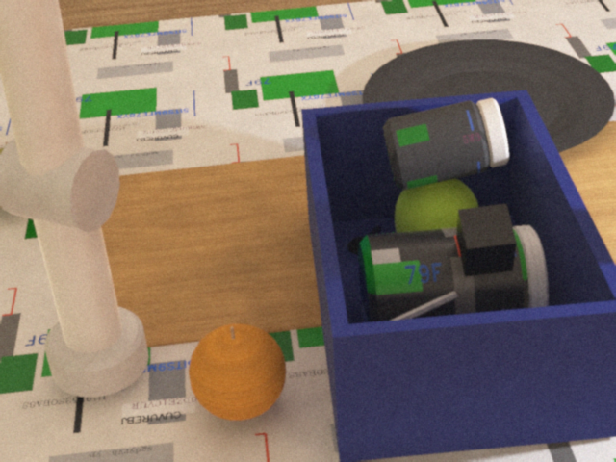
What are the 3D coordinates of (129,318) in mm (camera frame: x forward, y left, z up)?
(831, 142, -69)

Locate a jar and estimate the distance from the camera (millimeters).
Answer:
(446,142), 839 millimeters

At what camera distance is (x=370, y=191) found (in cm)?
95.9

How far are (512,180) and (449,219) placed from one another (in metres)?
0.123

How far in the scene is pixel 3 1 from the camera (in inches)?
25.06

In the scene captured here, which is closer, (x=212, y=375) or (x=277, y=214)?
(x=212, y=375)

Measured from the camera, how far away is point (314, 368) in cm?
82.7

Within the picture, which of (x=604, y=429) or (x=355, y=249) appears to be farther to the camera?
(x=355, y=249)

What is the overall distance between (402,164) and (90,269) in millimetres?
263

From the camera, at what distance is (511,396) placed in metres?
0.717

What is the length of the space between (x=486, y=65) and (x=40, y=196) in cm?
65.0

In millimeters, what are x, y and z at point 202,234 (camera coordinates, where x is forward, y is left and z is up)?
(977, 99, -3)

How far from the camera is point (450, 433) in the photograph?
735 mm

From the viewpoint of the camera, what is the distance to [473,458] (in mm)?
744

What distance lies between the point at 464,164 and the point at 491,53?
1.340 feet

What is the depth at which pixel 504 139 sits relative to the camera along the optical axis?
0.840 m

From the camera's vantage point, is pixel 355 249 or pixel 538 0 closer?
pixel 355 249

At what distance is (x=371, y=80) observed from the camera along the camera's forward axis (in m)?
1.169
